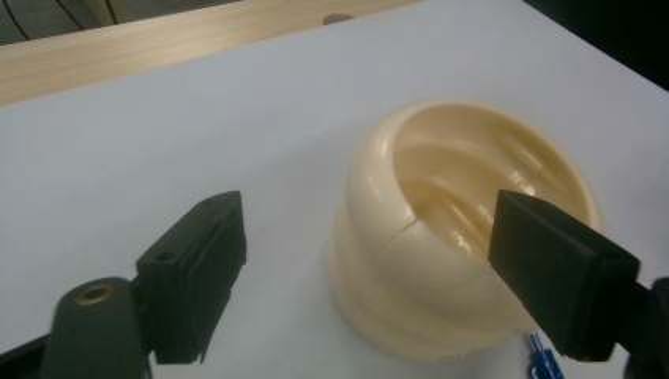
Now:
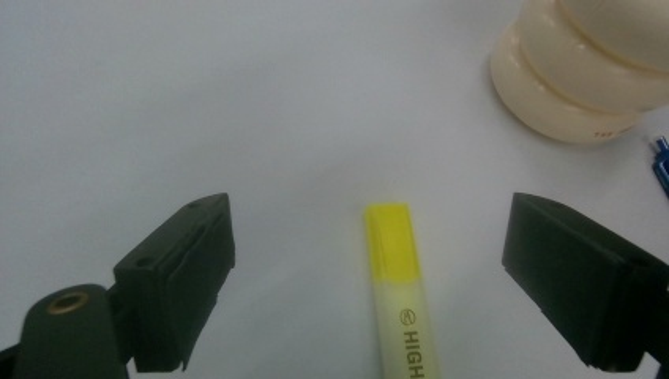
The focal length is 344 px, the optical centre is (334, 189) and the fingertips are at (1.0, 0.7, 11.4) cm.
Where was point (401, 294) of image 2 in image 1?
out of view
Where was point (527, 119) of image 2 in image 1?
[360, 335]
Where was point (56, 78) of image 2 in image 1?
out of view
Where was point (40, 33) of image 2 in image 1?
out of view
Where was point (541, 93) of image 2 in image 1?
[363, 313]
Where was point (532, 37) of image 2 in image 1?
[341, 255]
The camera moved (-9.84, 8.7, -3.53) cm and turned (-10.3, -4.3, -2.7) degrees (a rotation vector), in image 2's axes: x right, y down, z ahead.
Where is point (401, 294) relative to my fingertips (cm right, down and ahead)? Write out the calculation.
Match in image 1: out of view, so can't triangulate
Depth by eye ~ 16.2 cm
Right of the camera = (x - centre x) * depth / focal length = (401 - 334) * 16.2 / 344 = 3.2 cm
Down from the camera = (y - centre y) * depth / focal length = (294 - 189) * 16.2 / 344 = 4.9 cm
Offset = (right, down, depth) - fingertips = (3.2, 4.9, 16.2) - (1.0, 0.7, 11.4) = (2.2, 4.2, 4.8) cm
Between the fingers? no
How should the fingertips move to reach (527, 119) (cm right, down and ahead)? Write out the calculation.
Match in image 1: (360, 335)
Lens distortion: small
With the camera's turn undone = (360, 335) rotated by (10.3, 4.3, 2.7) degrees = (379, 269)
Disparity in y = 269 - 119 = 150 px
Pixels from centre = 269 - 189 = 80 px
Depth = (focal length * move down - pixels from centre * move ahead) / disparity = (344 * 8.7 - 80 * (-3.53)) / 150 = (2992.8 - (-282.4)) / 150 = 3275.2 / 150 = 21.8 cm
Right of the camera = (x - centre x) * depth / focal length = (527 - 334) * 21.8 / 344 = 12.2 cm
Down from the camera = (y - centre y) * depth / focal length = (119 - 189) * 21.8 / 344 = -4.4 cm
Offset = (right, down, depth) - fingertips = (12.2, -4.4, 21.8) - (1.0, 0.7, 11.4) = (11.2, -5.1, 10.4) cm
Between the fingers? no
